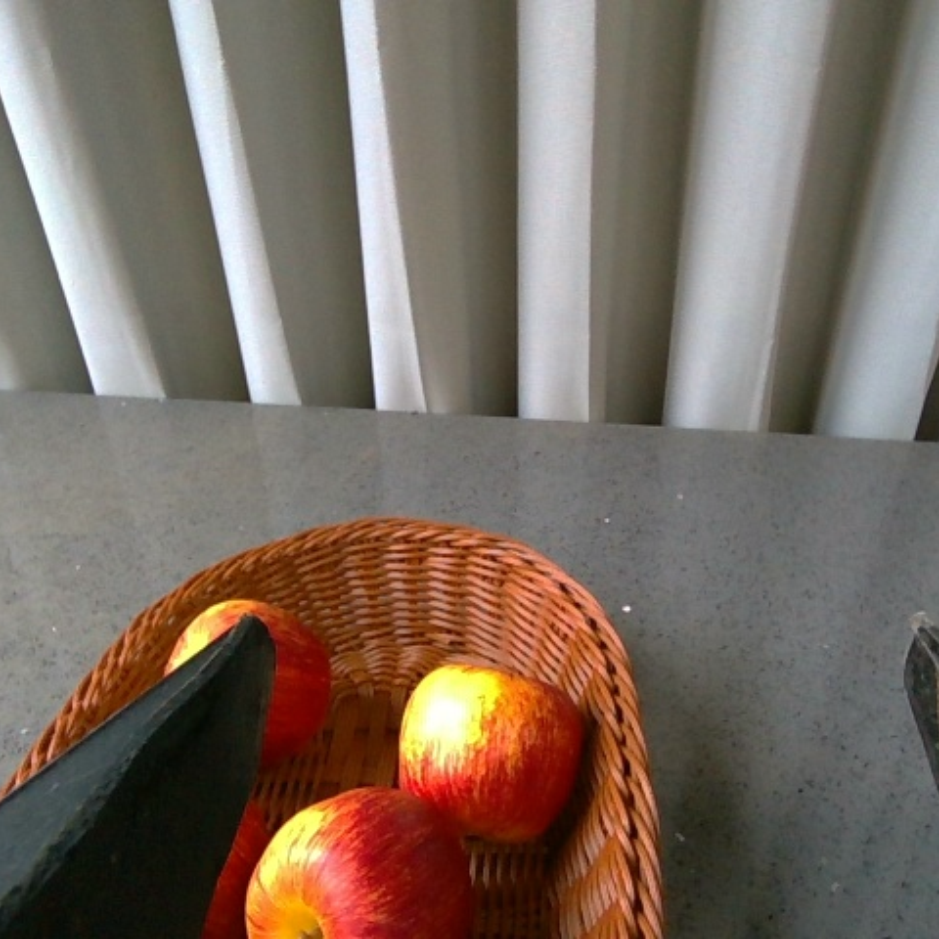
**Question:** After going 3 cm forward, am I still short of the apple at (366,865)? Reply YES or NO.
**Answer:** YES.

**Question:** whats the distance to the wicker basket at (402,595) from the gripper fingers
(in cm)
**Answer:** 33.8 cm.

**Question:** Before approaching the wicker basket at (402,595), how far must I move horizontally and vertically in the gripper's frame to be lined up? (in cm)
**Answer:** Left by 6.9 cm; down by 20.0 cm.

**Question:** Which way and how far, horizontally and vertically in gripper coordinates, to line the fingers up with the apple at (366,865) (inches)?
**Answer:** Left by 2.1 in; down by 6.0 in.

